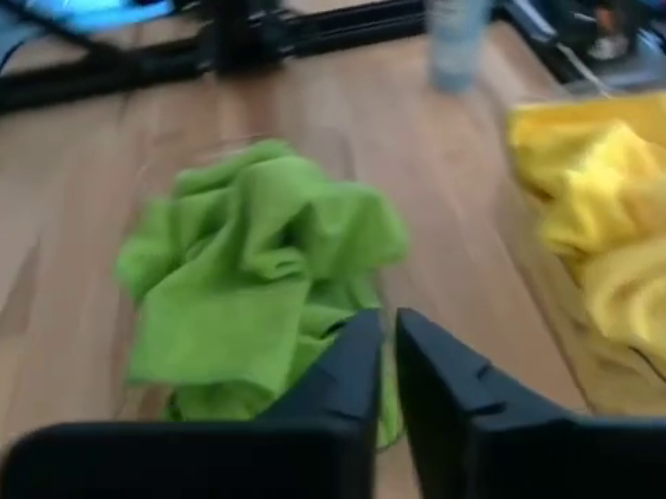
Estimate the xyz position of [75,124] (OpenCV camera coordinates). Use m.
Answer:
(-0.332, -0.162, 0.589)

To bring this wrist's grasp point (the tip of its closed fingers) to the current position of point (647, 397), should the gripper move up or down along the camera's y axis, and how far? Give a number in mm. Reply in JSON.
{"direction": "down", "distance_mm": 74}

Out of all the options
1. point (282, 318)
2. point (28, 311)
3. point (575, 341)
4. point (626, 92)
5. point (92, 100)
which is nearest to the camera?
point (282, 318)

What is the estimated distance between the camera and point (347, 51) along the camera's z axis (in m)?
0.623

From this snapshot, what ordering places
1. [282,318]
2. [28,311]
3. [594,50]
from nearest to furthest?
[282,318] → [28,311] → [594,50]

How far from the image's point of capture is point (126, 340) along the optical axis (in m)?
0.392

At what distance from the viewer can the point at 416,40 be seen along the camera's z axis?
622 mm

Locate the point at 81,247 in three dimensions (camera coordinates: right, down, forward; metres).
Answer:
(-0.254, -0.002, 0.462)

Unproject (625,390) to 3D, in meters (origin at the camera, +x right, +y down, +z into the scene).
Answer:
(0.190, 0.091, 0.283)

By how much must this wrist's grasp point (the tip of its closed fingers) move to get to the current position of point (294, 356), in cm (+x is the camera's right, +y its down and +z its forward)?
(-3.7, 4.6, 16.6)

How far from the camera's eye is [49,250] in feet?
1.525

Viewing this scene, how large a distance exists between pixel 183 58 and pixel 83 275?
1.096 feet

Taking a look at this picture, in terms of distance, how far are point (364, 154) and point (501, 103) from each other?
7.08 inches

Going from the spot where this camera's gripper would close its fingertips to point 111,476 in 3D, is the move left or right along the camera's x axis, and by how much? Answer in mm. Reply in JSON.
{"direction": "left", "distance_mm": 32}

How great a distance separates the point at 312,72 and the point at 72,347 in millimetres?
430

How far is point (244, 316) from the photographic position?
11.11 inches

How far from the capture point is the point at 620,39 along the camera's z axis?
0.546 m

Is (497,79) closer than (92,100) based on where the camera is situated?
Yes

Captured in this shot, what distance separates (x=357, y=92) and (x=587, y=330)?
392 mm

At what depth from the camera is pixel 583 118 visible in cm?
32.3

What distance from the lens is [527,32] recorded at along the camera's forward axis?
588 mm

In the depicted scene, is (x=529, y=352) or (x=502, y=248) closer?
(x=529, y=352)

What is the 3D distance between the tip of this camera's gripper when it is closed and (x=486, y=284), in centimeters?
29.9

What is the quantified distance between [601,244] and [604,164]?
0.052m

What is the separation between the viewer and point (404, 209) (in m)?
0.443

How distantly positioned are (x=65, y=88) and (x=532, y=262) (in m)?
0.622

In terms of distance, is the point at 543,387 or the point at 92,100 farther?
the point at 92,100
